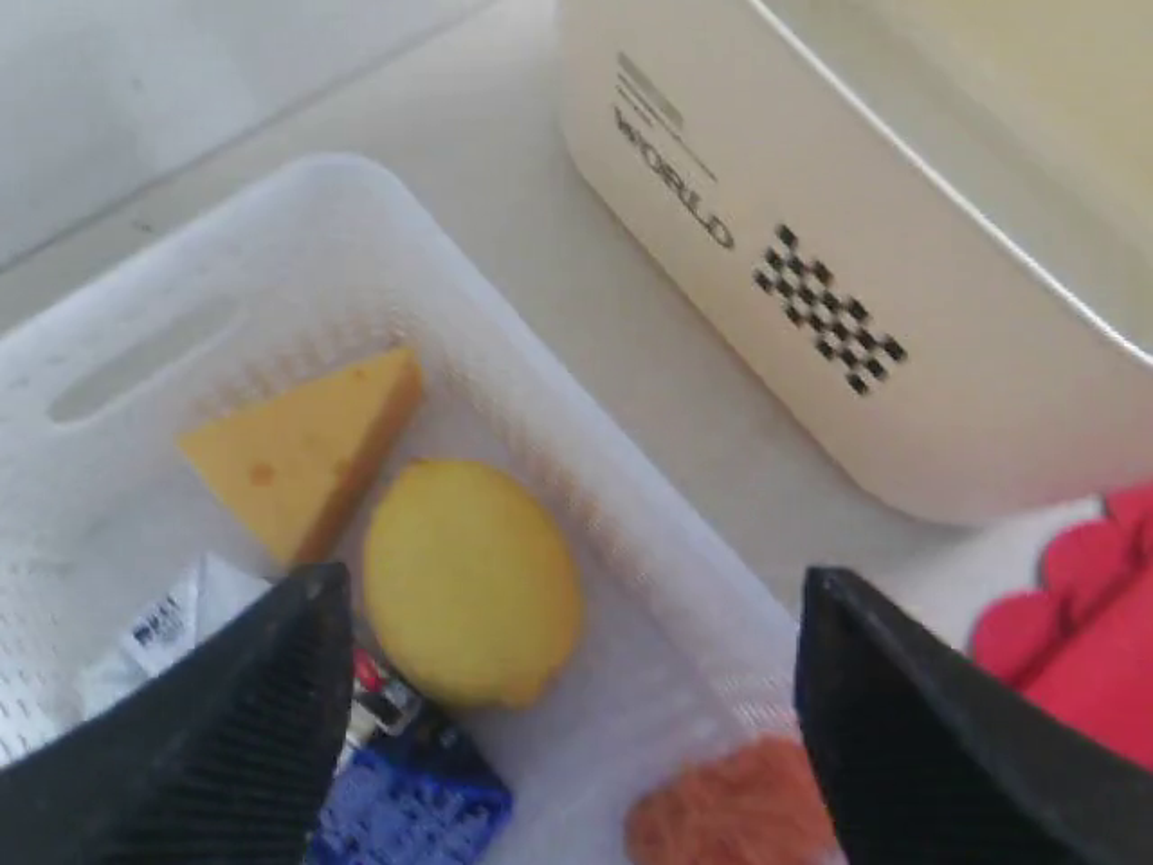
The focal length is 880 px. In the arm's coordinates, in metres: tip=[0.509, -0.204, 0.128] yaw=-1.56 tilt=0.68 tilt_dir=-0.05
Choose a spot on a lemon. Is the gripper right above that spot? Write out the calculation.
Lemon: pixel (472, 579)
Going straight down, the gripper lands at: (556, 653)
Offset right in the image ≈ -0.021 m
Offset up in the image ≈ 0.017 m
Image right, in the arm's axes = (cos(yaw), sin(yaw)) = (cos(-1.56), sin(-1.56)) = (0.011, -1.000)
Image up, in the arm's axes = (-sin(yaw), cos(yaw)) = (1.000, 0.011)
Move = offset right × image right + offset up × image up = -0.021 × (0.011, -1.000) + 0.017 × (1.000, 0.011) = (0.017, 0.021) m
Target = tip + move = (0.509, -0.204) + (0.017, 0.021) = (0.526, -0.183) m
Length of the move = √(0.017² + 0.021²) = 0.027 m
Lined up (within 0.02 m)? 0.027 ≥ 0.02, so no
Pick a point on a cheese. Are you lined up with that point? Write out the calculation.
Cheese: pixel (296, 460)
Going straight down, the gripper lands at: (556, 653)
Offset right in the image ≈ -0.071 m
Offset up in the image ≈ 0.051 m
Image right, in the arm's axes = (cos(yaw), sin(yaw)) = (cos(-1.56), sin(-1.56)) = (0.011, -1.000)
Image up, in the arm's axes = (-sin(yaw), cos(yaw)) = (1.000, 0.011)
Move = offset right × image right + offset up × image up = -0.071 × (0.011, -1.000) + 0.051 × (1.000, 0.011) = (0.050, 0.072) m
Target = tip + move = (0.509, -0.204) + (0.050, 0.072) = (0.559, -0.132) m
Length of the move = √(0.050² + 0.072²) = 0.088 m
Lined up (within 0.02 m)? 0.088 ≥ 0.02, so no
